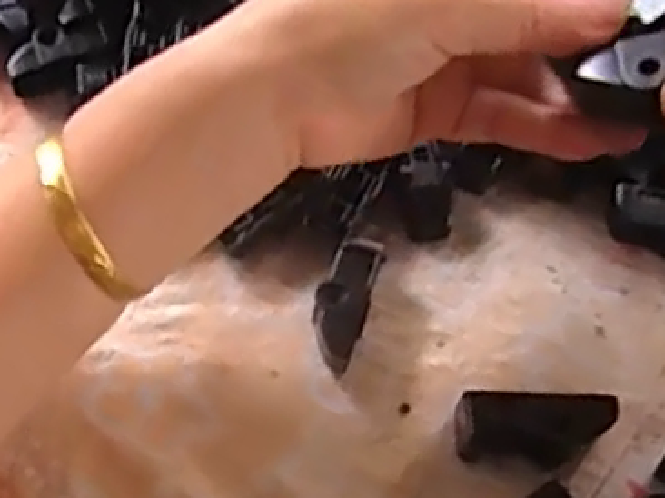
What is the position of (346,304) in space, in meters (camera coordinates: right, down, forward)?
(0.004, 0.019, 0.345)

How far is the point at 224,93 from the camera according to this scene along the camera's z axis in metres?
0.275

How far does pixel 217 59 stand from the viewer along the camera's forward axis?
27.5 cm

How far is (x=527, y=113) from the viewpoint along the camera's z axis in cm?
30.6

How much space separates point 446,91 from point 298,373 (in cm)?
10.6

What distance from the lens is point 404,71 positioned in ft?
0.942

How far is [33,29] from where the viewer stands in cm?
38.7

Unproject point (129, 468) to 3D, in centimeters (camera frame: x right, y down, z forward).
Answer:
(-6.6, 7.1, 32.6)

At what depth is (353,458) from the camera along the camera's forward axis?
335 mm

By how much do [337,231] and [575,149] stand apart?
0.095m

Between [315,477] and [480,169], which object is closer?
[315,477]

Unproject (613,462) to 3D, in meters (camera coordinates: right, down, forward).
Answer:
(0.092, 0.070, 0.342)

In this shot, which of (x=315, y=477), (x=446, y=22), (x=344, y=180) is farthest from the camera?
(x=344, y=180)

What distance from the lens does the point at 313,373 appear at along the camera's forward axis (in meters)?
0.347

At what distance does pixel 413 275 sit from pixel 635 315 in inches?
3.07

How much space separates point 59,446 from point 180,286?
2.76 inches

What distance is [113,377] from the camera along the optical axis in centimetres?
34.1

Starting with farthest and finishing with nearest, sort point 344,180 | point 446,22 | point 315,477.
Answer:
point 344,180
point 315,477
point 446,22

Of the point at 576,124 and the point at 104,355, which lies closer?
the point at 576,124

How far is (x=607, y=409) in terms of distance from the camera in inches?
13.09

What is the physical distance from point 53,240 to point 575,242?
19.3 cm

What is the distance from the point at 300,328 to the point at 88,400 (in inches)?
3.03
